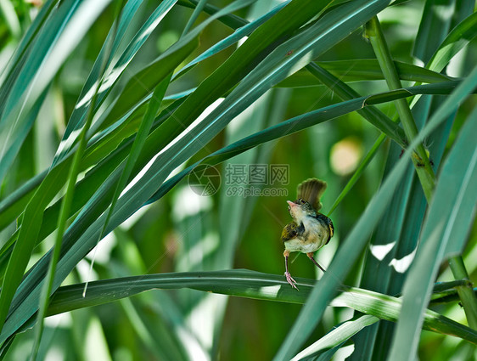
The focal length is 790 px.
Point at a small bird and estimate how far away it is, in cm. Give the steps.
Location: (306, 224)
Endpoints: (295, 288), (315, 178)
Span in pixels = sqrt((315 - 295)^2 + (288 - 178)^2) = 112 px
Real span ≈ 9.2 cm
Depth = focal length * real span / span in pixels = 790 * 9.2 / 112 = 64.9 cm
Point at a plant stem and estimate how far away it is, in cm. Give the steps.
Location: (401, 104)
Endpoints: (371, 19), (430, 198)
Span in pixels = sqrt((430 - 371)^2 + (198 - 19)^2) = 188 px
Real span ≈ 16.5 cm
Depth = focal length * real span / span in pixels = 790 * 16.5 / 188 = 69.3 cm
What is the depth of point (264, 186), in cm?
63.2
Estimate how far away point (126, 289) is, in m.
0.690
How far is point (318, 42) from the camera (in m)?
0.650
